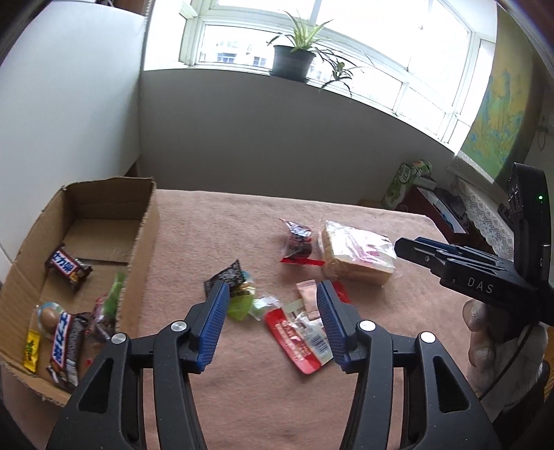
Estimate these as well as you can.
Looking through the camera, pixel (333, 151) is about 0.762 m away.
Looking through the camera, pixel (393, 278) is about 0.280 m away.
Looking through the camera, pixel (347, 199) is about 0.942 m away.
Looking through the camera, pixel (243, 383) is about 0.148 m away.
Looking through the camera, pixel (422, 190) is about 0.784 m away.
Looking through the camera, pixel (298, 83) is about 0.568 m away.
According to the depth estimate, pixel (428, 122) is 1.421 m from the camera.
